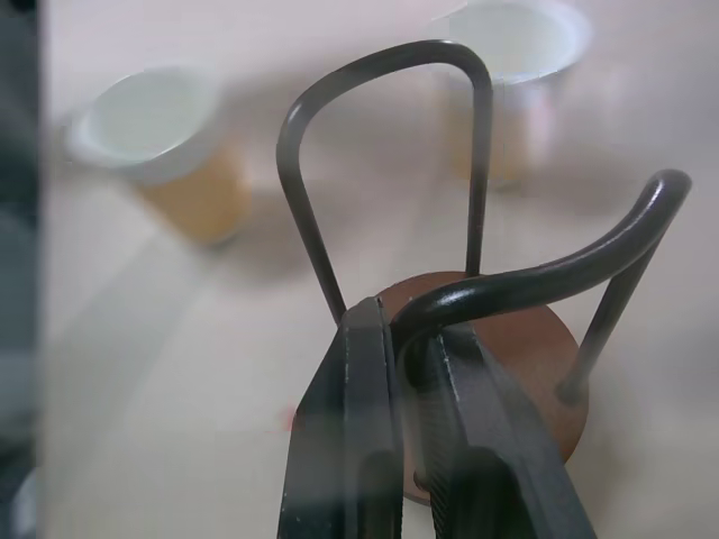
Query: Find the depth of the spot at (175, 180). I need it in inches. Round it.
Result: 9
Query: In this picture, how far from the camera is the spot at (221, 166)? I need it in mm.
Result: 238
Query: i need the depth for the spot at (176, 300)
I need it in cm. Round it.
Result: 26
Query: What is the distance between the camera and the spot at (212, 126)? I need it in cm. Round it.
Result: 22
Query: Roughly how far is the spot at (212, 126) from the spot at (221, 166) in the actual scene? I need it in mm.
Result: 24
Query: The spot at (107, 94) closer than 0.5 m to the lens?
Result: yes
